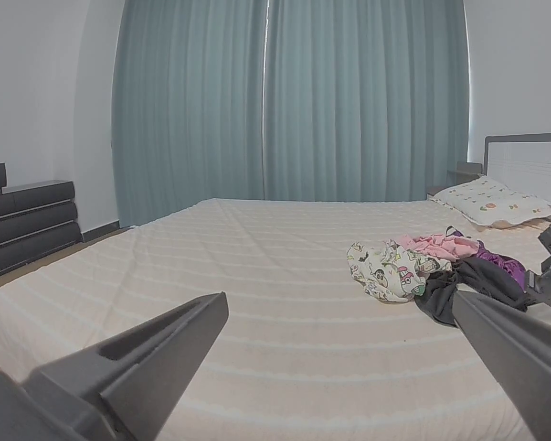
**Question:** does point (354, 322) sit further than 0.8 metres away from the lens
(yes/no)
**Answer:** No.

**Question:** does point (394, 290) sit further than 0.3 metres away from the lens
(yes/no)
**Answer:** Yes.

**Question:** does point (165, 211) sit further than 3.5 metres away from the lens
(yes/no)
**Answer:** No.

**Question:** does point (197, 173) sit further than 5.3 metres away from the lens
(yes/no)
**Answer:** No.

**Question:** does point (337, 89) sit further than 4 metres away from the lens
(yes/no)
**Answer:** No.

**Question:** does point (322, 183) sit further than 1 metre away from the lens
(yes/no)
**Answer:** Yes.

